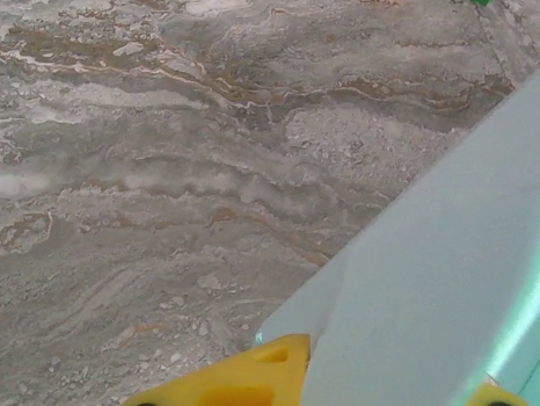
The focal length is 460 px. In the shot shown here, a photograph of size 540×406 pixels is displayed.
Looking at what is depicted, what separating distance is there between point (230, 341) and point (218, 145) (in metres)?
0.10

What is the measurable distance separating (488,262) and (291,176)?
0.622 feet

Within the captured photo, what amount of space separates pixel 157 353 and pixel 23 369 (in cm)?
5.0

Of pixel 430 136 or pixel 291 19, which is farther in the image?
pixel 291 19

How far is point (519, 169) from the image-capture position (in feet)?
0.19

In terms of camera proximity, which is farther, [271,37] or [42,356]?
[271,37]

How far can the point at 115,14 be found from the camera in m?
0.27

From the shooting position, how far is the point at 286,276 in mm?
218

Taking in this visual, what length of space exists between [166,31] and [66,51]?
55mm

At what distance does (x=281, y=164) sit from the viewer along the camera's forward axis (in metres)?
0.24

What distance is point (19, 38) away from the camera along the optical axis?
0.843 feet

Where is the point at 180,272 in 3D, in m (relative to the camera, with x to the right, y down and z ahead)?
(-0.041, 0.031, 0.214)

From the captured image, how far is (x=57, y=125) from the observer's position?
0.24 m

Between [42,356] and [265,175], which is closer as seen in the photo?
[42,356]

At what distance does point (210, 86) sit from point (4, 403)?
174 mm

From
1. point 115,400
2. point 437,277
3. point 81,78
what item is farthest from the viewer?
point 81,78

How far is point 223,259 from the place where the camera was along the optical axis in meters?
0.22

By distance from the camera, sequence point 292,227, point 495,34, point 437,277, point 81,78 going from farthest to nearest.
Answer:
point 495,34, point 81,78, point 292,227, point 437,277

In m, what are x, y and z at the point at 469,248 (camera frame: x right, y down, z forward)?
(0.026, 0.006, 0.058)

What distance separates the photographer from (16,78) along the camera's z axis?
0.808 ft

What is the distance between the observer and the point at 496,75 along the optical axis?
11.57 inches

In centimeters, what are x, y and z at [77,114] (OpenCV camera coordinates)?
(-9.9, -4.6, 24.2)
